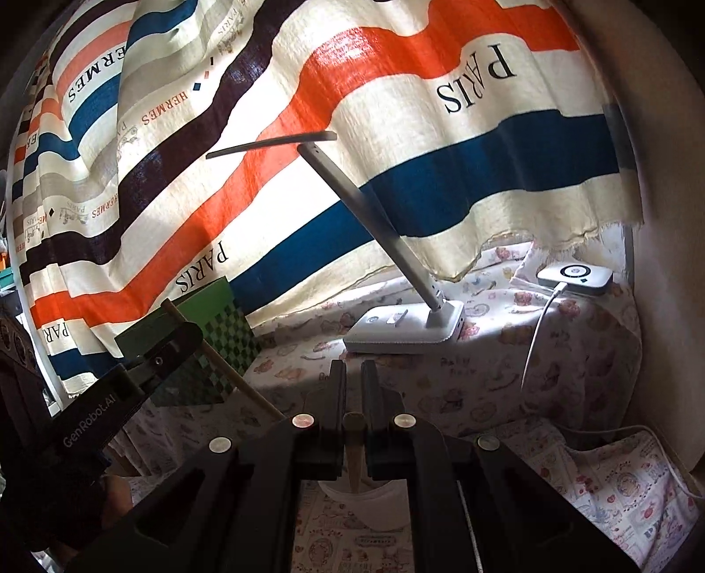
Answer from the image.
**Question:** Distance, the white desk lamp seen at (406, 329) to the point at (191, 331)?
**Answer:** 202 millimetres

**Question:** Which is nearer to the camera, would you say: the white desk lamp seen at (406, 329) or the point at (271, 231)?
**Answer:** the white desk lamp seen at (406, 329)

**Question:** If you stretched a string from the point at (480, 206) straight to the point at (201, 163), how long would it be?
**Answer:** 396 millimetres

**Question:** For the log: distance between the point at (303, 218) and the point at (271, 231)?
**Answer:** 52 millimetres

